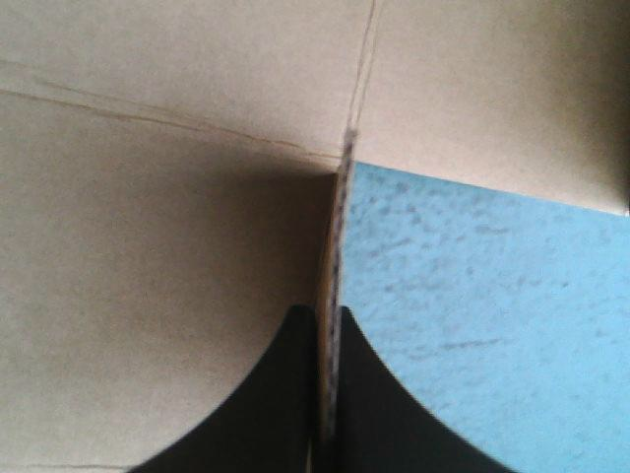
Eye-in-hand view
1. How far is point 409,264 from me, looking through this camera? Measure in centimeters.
18.5 centimeters.
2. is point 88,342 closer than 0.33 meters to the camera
Yes.
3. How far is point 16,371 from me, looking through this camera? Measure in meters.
0.151 meters.
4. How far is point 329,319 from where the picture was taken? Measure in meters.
0.108 meters.
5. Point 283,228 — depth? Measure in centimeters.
16.7 centimeters.
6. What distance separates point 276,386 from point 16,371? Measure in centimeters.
11.1 centimeters.
